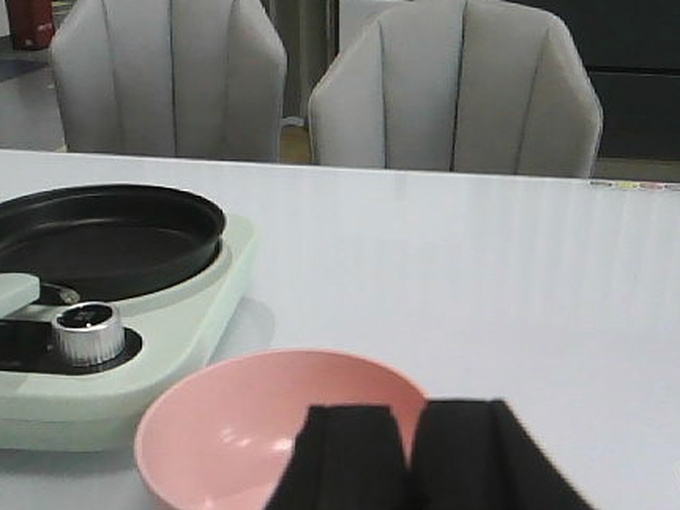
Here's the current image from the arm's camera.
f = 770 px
The surface at (445, 32) and the surface at (576, 240) are 0.727 metres apart.
The difference in camera distance, the surface at (40, 155) minus the surface at (439, 499), is 0.850 metres.
Of the surface at (603, 299) and the surface at (576, 240), the more distant from the viewpoint is the surface at (576, 240).
Depth-wise, of the surface at (445, 32) and the surface at (336, 171), the nearer is the surface at (336, 171).
